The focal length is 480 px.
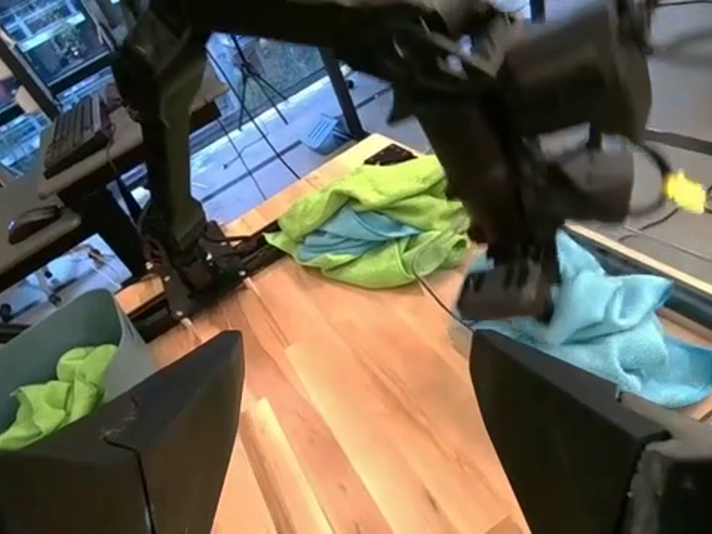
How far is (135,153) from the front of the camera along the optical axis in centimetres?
98.2

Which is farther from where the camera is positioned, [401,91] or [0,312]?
[0,312]

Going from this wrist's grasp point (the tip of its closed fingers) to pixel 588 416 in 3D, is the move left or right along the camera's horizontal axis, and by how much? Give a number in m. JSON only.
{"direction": "right", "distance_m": 0.031}

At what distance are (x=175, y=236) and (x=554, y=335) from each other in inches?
17.85

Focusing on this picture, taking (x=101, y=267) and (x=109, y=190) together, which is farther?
(x=101, y=267)

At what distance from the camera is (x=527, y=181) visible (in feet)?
1.104

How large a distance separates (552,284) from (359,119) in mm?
2692

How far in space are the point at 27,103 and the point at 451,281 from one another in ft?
7.018

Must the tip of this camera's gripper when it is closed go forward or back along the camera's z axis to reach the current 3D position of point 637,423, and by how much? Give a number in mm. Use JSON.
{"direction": "back", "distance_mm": 43}

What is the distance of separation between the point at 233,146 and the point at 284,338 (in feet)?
10.213

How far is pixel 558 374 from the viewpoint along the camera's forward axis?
8.3cm

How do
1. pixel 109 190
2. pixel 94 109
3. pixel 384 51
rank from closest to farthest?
1. pixel 384 51
2. pixel 109 190
3. pixel 94 109

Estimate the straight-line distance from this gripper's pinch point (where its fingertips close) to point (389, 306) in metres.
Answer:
0.476

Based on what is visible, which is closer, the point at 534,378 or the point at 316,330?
the point at 534,378

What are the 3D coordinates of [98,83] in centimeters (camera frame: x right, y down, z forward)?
(-167.5, -119.4, 298.9)

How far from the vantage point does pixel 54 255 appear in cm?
99.4

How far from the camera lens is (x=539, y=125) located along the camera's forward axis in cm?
30.0

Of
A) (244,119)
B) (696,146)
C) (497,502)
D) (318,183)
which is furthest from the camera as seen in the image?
(244,119)

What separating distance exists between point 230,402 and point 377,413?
0.408 meters

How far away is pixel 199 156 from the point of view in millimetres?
3557

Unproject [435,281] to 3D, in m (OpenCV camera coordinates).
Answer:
(0.094, 0.017, 0.588)

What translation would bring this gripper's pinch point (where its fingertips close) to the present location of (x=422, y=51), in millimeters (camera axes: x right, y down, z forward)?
(38, -151, 188)

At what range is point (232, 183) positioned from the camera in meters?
3.049

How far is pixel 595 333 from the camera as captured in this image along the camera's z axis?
358 millimetres

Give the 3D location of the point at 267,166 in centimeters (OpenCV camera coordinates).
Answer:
(-56.4, -63.6, 302.3)

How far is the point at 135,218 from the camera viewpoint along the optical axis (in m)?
1.035

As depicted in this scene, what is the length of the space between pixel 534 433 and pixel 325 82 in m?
3.929
